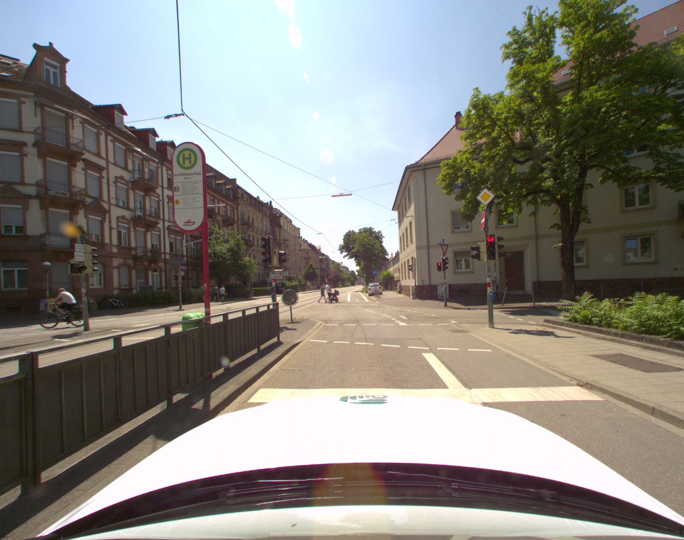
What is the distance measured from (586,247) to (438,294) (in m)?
9.59

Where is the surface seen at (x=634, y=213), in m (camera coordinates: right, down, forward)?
(16.74, -3.18, 16.06)

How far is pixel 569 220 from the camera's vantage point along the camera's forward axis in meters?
15.0

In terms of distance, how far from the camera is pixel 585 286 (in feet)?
57.0

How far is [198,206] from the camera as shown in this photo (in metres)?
4.79

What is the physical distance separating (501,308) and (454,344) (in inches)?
386

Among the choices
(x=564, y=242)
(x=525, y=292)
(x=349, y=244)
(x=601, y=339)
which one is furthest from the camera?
(x=349, y=244)

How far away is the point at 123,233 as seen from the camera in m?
29.2

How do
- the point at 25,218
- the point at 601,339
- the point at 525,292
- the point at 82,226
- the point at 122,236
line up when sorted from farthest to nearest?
the point at 122,236 → the point at 82,226 → the point at 25,218 → the point at 525,292 → the point at 601,339

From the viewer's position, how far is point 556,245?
605 inches

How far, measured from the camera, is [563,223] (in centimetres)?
1519

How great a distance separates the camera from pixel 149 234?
31801mm

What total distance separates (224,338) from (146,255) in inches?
1247

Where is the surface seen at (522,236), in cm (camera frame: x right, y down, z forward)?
(1234, -221, 1955)

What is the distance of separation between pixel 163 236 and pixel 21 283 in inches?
500

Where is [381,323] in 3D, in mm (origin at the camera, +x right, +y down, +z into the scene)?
(1533, 2039, 11144)

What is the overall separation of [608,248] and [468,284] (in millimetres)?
8241

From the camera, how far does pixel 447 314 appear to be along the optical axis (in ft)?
43.6

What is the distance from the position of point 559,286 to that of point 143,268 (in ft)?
119

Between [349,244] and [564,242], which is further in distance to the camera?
[349,244]

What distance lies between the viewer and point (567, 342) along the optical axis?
6558 millimetres

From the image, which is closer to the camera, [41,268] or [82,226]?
[41,268]
